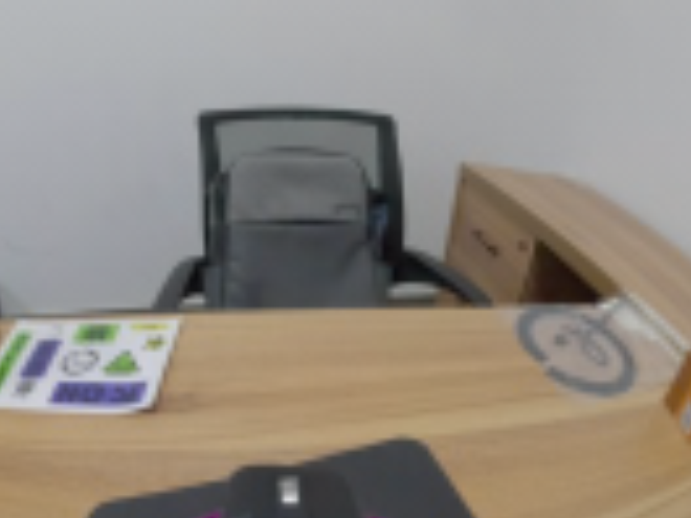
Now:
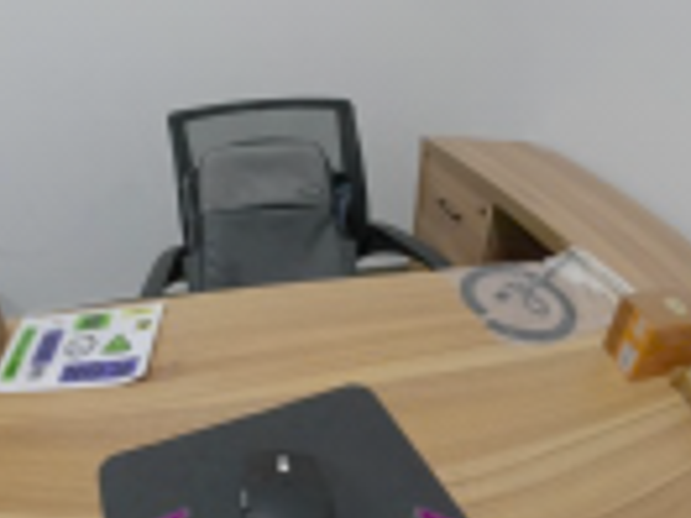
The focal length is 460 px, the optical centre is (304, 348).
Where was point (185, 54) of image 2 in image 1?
[220, 57]
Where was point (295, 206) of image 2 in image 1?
[329, 224]
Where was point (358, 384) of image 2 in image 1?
[410, 437]
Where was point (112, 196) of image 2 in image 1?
[131, 199]
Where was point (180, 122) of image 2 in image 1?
[211, 123]
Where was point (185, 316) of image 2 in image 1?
[204, 337]
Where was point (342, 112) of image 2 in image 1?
[384, 128]
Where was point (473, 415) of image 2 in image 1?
[540, 481]
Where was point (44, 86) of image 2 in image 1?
[70, 77]
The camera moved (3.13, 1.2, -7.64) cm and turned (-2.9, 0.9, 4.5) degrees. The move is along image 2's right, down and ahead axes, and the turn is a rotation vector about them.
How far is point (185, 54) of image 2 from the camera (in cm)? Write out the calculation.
Same point in image 1: (220, 57)
Lens distortion: too large to triangulate
Depth by eye ≈ 124.9 cm
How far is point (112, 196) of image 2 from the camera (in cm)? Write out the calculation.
Same point in image 1: (131, 199)
Lens distortion: too large to triangulate
Depth by eye ≈ 150.8 cm
